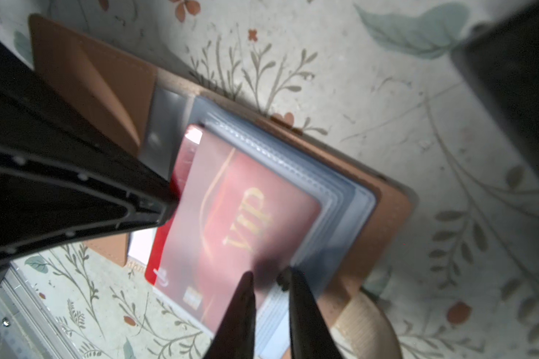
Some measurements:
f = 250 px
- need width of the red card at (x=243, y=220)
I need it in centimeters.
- About 4.7 centimeters.
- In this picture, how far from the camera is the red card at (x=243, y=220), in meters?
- About 0.094 meters.
